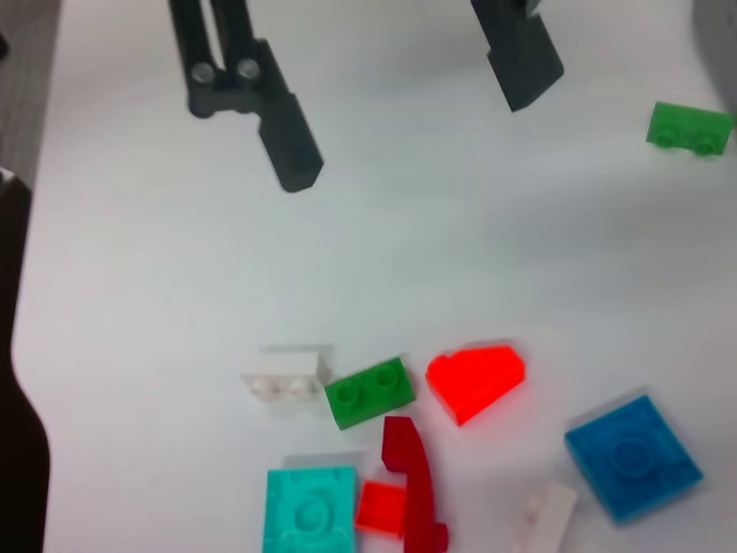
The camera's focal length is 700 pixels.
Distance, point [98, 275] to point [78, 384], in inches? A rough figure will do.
The distance separating point [98, 275] and point [78, 384] is roughly 2 inches.

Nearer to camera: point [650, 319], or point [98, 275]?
Of point [98, 275] and point [650, 319], the one nearer the lens is point [650, 319].

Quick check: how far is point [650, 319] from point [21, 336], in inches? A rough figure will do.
A straight line from point [650, 319] to point [21, 336] would be 10 inches long.

